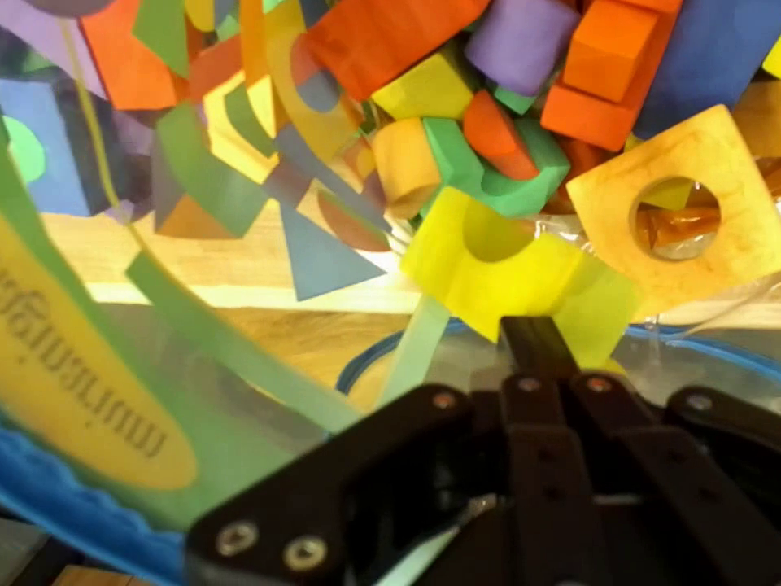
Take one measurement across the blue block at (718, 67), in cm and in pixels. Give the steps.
Physical size ≈ 3.7 cm
Edges: (671, 38), (747, 86)
Apparent size = √((747 - 671)² + (86 - 38)²) = 90 px
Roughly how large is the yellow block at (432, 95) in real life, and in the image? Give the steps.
Physical size ≈ 3.8 cm
Edges: (398, 118), (466, 73)
Apparent size = √((466 - 398)² + (118 - 73)²) = 82 px
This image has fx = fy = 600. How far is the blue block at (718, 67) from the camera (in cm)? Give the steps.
Distance from the camera = focal length × physical size / apparent size = 600 × 3.7 / 90 = 24.7 cm
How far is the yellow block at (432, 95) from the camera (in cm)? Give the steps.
Distance from the camera = focal length × physical size / apparent size = 600 × 3.8 / 82 = 27.8 cm
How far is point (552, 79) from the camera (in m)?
0.260
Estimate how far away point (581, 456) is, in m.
0.096
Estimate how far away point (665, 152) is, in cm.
26.0
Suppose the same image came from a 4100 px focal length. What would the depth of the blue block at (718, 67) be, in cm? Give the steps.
Distance from the camera = focal length × physical size / apparent size = 4100 × 3.7 / 90 = 168.6 cm
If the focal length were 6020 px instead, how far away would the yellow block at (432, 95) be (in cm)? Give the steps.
Distance from the camera = focal length × physical size / apparent size = 6020 × 3.8 / 82 = 279.0 cm
